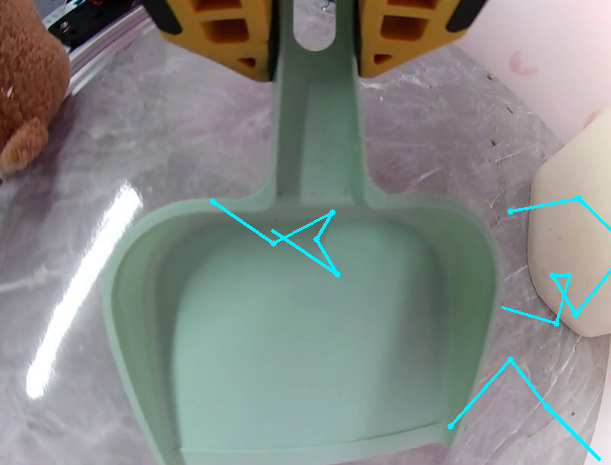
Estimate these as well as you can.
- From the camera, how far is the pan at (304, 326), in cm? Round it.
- 12 centimetres
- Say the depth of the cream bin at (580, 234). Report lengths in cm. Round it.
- 19 centimetres
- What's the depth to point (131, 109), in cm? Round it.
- 20 centimetres
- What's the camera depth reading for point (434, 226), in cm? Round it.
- 12 centimetres
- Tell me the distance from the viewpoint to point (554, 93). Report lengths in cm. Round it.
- 39 centimetres
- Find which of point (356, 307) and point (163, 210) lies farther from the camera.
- point (356, 307)
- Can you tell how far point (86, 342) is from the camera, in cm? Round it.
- 14 centimetres
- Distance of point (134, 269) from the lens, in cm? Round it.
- 9 centimetres
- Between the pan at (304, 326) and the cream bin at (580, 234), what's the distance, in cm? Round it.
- 24 centimetres
